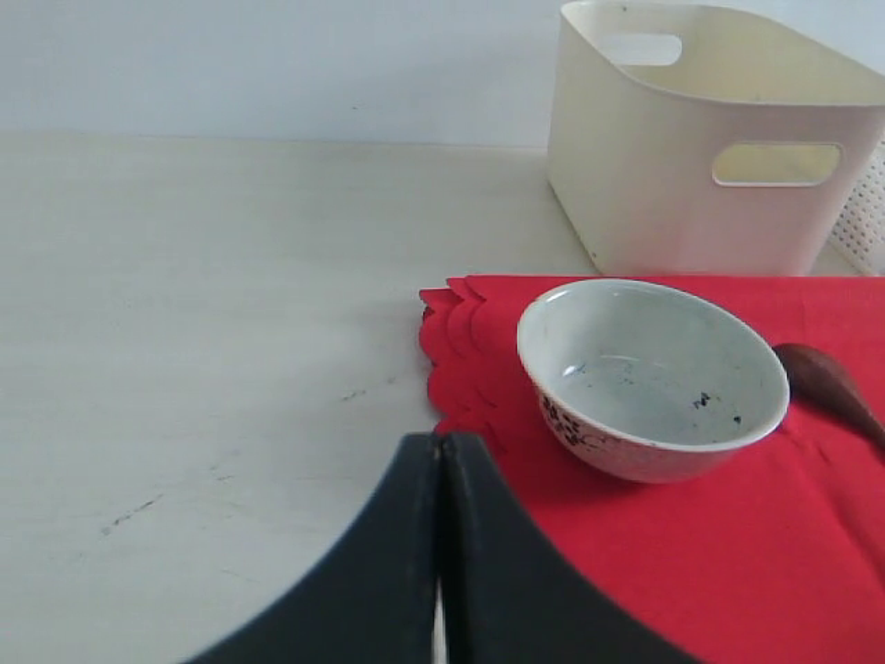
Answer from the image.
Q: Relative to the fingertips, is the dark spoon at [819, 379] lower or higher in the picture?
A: higher
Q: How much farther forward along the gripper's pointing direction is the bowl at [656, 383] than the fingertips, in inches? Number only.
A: 8.5
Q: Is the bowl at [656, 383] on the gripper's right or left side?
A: right
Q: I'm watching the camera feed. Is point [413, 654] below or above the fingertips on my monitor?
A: below
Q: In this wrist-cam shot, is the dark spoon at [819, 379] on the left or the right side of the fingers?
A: right
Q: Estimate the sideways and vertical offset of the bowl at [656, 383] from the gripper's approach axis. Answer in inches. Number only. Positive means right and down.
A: [4.3, 3.6]
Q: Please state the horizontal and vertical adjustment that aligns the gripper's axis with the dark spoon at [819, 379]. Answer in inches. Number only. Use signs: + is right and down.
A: [7.7, 3.6]
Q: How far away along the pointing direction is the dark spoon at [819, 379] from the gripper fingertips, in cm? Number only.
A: 22.1
